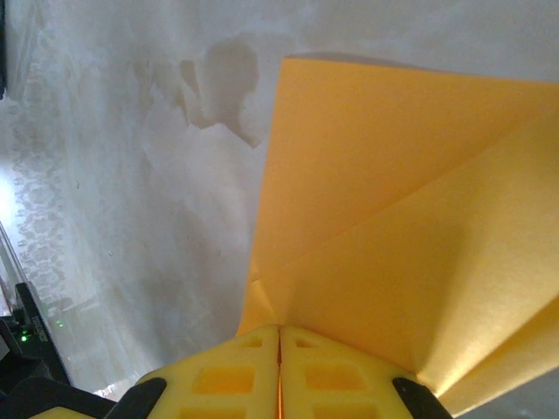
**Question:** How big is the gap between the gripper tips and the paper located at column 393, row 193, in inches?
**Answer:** 2.0

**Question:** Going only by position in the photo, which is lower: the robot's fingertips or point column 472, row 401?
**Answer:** point column 472, row 401

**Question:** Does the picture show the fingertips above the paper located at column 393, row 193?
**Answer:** no

